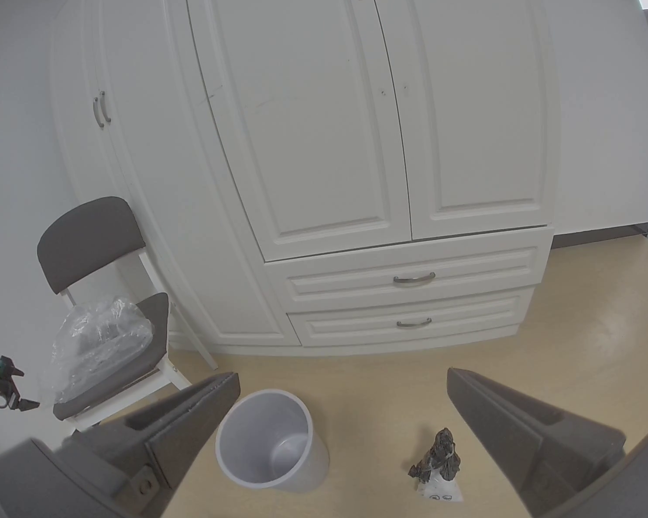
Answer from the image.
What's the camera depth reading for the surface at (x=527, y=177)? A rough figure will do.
Approx. 39 cm
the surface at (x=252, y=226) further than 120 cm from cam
No
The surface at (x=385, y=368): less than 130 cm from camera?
Yes
